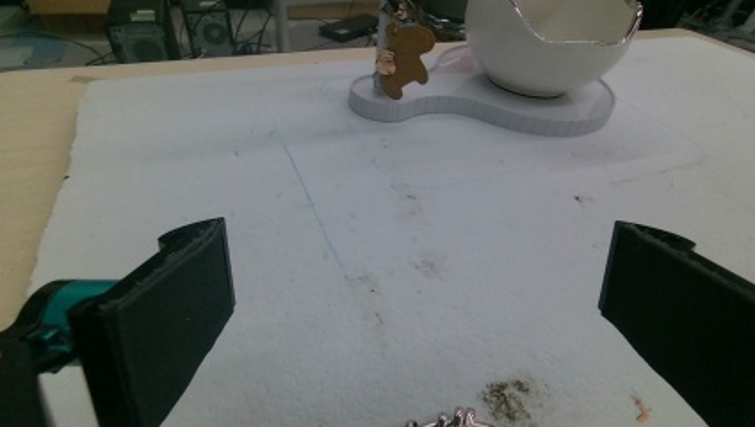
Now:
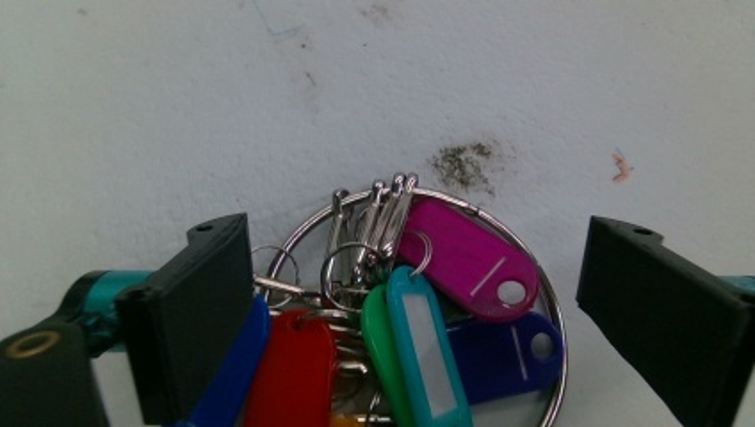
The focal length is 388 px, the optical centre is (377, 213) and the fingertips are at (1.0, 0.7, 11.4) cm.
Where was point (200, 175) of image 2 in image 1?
[288, 399]
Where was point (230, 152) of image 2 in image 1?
[314, 378]
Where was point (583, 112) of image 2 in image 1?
[597, 355]
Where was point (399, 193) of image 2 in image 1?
[461, 425]
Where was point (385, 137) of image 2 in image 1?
[441, 372]
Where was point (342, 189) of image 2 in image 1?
[413, 421]
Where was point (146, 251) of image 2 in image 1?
out of view
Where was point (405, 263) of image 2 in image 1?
out of view
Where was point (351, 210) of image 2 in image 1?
out of view
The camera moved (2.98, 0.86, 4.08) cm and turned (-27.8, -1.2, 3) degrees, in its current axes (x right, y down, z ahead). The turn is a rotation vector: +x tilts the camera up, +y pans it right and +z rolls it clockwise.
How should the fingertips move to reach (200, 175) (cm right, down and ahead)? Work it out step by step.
Match in image 1: (288, 399)
Lens distortion: small
Corrected for the turn = (288, 399) rotated by (27.8, 1.2, -3) degrees = (309, 202)
Shift in x = 309 - 200 = 109 px
Pixels from centre = 309 - 377 = -68 px
Depth = (focal length * move right - pixels from centre * move ahead) / shift = (388 * 2.98 - (-68) * 4.08) / 109 = (1156.24 - (-277.44)) / 109 = 1433.68 / 109 = 13.2 cm
Right of the camera = (x - centre x) * depth / focal length = (200 - 377) * 13.2 / 388 = -6.0 cm
Down from the camera = (y - centre y) * depth / focal length = (175 - 213) * 13.2 / 388 = -1.3 cm
Offset = (right, down, depth) - fingertips = (-6.0, -1.3, 13.2) - (1.0, 0.7, 11.4) = (-7.0, -2.0, 1.8) cm
Is that point where the fingertips would close? no
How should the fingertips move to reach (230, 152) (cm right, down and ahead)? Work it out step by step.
Match in image 1: (314, 378)
Lens distortion: small
Corrected for the turn = (314, 378) rotated by (27.8, 1.2, -3) degrees = (330, 183)
Shift in x = 330 - 230 = 100 px
Pixels from centre = 330 - 377 = -47 px
Depth = (focal length * move right - pixels from centre * move ahead) / shift = (388 * 2.98 - (-47) * 4.08) / 100 = (1156.24 - (-191.76)) / 100 = 1348 / 100 = 13.5 cm
Right of the camera = (x - centre x) * depth / focal length = (230 - 377) * 13.5 / 388 = -5.1 cm
Down from the camera = (y - centre y) * depth / focal length = (152 - 213) * 13.5 / 388 = -2.1 cm
Offset = (right, down, depth) - fingertips = (-5.1, -2.1, 13.5) - (1.0, 0.7, 11.4) = (-6.1, -2.8, 2.1) cm
Is that point where the fingertips would close? no
